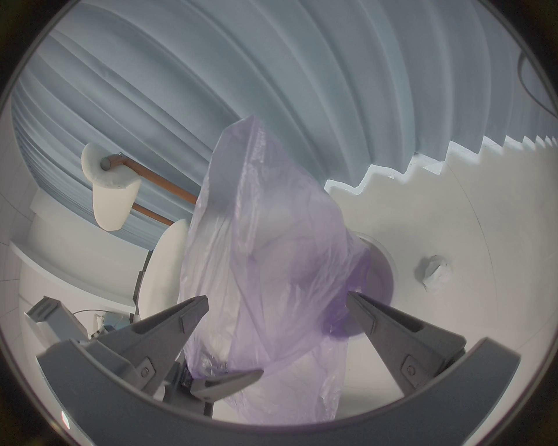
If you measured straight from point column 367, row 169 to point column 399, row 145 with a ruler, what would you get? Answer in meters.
0.165 m
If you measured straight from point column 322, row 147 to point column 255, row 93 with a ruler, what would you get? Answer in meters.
0.277 m
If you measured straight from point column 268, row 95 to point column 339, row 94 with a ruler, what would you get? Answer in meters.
0.194 m
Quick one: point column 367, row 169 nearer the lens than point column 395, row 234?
no
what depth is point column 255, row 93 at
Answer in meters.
0.324 m
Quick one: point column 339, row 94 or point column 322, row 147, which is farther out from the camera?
point column 322, row 147
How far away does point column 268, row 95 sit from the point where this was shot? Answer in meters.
0.343 m
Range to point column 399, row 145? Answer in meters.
0.386 m
